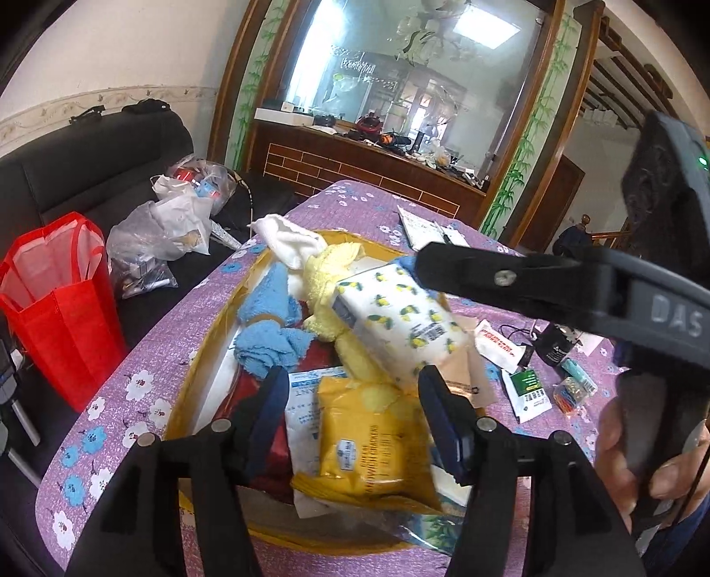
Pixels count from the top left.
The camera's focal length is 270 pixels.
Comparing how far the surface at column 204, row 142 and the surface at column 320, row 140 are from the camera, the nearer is the surface at column 320, row 140.
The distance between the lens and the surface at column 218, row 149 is 125.0 centimeters.
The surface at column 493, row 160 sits 114.1 centimeters from the camera.
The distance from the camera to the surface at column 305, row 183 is 122.4 centimeters.
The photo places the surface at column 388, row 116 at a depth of 115.6 centimeters.
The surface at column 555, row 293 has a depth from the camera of 6.0 centimeters.
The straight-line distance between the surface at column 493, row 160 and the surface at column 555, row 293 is 145.3 centimeters.
